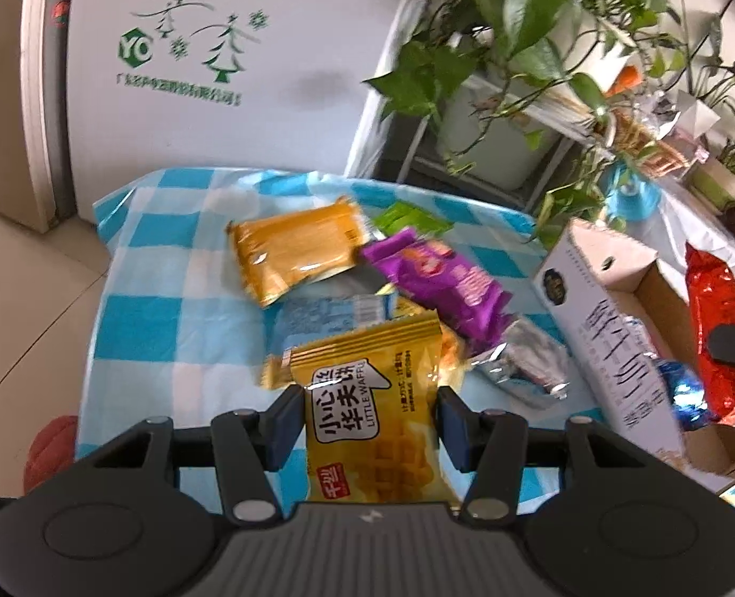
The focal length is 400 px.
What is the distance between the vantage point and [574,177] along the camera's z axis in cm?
45.8

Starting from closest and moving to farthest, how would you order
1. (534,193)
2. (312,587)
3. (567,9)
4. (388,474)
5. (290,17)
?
(312,587) → (388,474) → (567,9) → (290,17) → (534,193)

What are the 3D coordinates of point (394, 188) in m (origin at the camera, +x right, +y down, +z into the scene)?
(0.034, -0.140, 0.490)

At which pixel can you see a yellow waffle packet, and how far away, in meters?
[370,401], 0.126 meters

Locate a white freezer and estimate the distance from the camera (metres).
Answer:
[206, 66], 0.402 metres

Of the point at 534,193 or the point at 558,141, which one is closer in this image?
the point at 558,141

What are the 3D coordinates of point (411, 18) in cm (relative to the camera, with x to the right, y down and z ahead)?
(5.2, -33.9, 39.2)

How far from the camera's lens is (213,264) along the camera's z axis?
0.289 meters

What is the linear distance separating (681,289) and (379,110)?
604 millimetres

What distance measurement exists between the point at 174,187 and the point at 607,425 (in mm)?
466

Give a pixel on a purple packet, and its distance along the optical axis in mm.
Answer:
[440, 284], 281 mm

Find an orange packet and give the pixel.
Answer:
(296, 252)

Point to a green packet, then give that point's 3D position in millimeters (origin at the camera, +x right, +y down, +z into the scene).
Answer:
(413, 217), at (49, -86, 414)

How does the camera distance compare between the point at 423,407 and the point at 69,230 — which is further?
the point at 69,230

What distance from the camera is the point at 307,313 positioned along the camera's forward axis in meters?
0.253

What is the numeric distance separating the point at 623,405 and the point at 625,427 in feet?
0.060

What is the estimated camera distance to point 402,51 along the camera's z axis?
415mm

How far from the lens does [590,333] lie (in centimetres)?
31.4

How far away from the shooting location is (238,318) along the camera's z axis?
0.846ft

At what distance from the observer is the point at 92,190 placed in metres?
0.579

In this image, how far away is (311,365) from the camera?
14.0cm

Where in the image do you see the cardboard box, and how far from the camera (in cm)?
(604,326), 29.8 cm

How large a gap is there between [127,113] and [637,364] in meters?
0.688
